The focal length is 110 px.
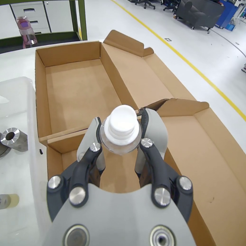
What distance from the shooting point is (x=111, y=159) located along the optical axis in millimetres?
271

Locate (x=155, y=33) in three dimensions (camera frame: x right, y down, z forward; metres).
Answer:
(0.624, -1.705, 2.024)

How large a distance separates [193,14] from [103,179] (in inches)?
146.48

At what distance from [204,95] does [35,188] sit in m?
1.67

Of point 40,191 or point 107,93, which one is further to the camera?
point 107,93

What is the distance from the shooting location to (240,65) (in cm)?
196.8

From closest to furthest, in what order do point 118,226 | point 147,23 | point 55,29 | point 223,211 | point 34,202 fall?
point 118,226 → point 34,202 → point 223,211 → point 55,29 → point 147,23

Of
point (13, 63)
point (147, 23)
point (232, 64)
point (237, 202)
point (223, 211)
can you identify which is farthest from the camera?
point (147, 23)

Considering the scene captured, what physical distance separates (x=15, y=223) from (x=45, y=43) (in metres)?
1.03

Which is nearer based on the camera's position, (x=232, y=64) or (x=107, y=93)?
(x=107, y=93)

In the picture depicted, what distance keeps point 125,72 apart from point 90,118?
0.17 metres

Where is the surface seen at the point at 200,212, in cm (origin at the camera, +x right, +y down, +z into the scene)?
(12.9, 15.0, 18.0)

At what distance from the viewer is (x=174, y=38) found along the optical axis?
2041 millimetres

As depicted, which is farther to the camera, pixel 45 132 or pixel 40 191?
pixel 45 132

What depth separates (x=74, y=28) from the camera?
2.665 ft

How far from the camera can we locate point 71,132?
225mm

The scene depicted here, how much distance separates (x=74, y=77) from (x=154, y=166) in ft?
1.32

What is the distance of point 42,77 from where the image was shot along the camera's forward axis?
332mm

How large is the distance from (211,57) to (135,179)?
8.594ft

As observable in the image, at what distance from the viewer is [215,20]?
2.48 m

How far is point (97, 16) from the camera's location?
209.9 cm

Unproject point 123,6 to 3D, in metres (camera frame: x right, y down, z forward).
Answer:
(0.000, -3.029, 2.667)

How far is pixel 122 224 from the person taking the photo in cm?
5.0
